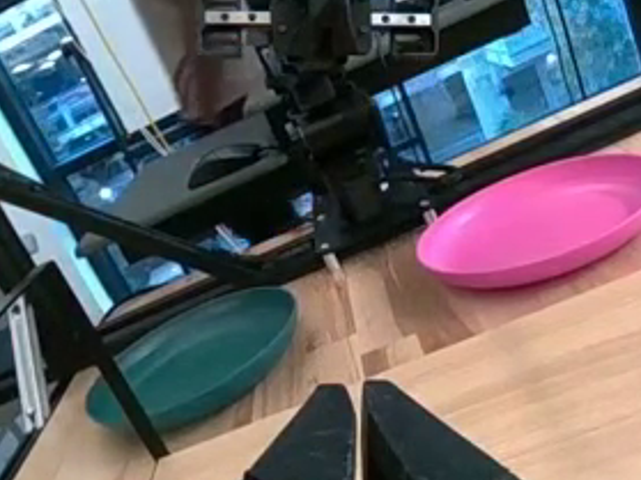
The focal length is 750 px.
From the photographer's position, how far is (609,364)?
34.1 cm

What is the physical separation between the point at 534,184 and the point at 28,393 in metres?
0.528

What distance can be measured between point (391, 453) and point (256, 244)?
92.7 cm

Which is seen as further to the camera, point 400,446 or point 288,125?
point 288,125

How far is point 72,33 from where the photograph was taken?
3.382m

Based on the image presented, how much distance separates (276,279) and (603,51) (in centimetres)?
295.9

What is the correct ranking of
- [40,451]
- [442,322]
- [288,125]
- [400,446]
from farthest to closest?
1. [288,125]
2. [40,451]
3. [442,322]
4. [400,446]

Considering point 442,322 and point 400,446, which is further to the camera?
point 442,322

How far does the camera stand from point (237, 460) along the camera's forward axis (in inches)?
16.31

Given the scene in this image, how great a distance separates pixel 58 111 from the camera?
139.39 inches

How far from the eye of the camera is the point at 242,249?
0.971 meters

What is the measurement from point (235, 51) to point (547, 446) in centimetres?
39.8

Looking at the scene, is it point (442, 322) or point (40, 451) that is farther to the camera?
point (40, 451)

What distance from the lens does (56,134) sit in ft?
11.731

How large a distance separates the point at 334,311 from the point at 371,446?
578 millimetres

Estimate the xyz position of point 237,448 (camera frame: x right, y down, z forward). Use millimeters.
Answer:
(-48, 121, 425)

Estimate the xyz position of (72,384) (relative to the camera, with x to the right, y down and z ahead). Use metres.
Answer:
(-0.265, 0.155, 0.777)

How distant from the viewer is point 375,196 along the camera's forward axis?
0.769 m

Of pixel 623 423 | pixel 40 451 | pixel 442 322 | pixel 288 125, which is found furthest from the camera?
pixel 288 125

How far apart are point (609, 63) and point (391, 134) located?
283.7 cm

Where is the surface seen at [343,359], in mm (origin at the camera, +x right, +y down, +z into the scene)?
(17, 92, 568)

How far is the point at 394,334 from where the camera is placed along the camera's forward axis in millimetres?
571

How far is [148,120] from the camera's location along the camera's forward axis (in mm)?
3472
